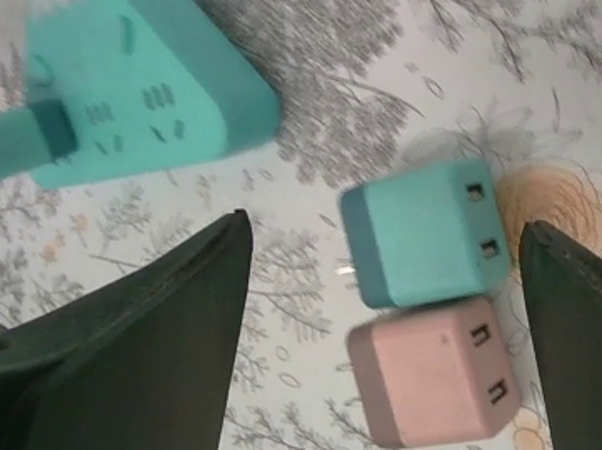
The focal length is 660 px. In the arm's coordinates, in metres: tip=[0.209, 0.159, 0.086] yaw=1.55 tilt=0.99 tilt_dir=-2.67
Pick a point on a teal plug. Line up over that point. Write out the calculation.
Teal plug: pixel (424, 229)
Where the gripper would land: (523, 201)
Error right in the image: about -0.020 m
Error up in the image: about -0.007 m
Image right, in the arm's axes = (cos(yaw), sin(yaw)) = (cos(1.55), sin(1.55)) = (0.021, 1.000)
Image up, in the arm's axes = (-sin(yaw), cos(yaw)) = (-1.000, 0.021)
Move = error right * image right + error up * image up = -0.020 * (0.021, 1.000) + (-0.007) * (-1.000, 0.021) = (0.007, -0.020) m
Goal = tip + move = (0.209, 0.159) + (0.007, -0.020) = (0.216, 0.139) m
Distance to move = sqrt(0.007^2 + (-0.020)^2) = 0.021 m
Lined up to begin with (within 0.02 m)? 0.021 >= 0.02, so no
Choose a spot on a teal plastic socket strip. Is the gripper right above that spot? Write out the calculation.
Teal plastic socket strip: pixel (139, 87)
Where the gripper would land: (523, 201)
Error right in the image: about -0.149 m
Error up in the image: about 0.039 m
Image right, in the arm's axes = (cos(yaw), sin(yaw)) = (cos(1.55), sin(1.55)) = (0.021, 1.000)
Image up, in the arm's axes = (-sin(yaw), cos(yaw)) = (-1.000, 0.021)
Move = error right * image right + error up * image up = -0.149 * (0.021, 1.000) + 0.039 * (-1.000, 0.021) = (-0.042, -0.148) m
Goal = tip + move = (0.209, 0.159) + (-0.042, -0.148) = (0.167, 0.011) m
Distance to move = sqrt((-0.042)^2 + (-0.148)^2) = 0.154 m
Lined up (within 0.02 m)? 0.154 >= 0.02, so no
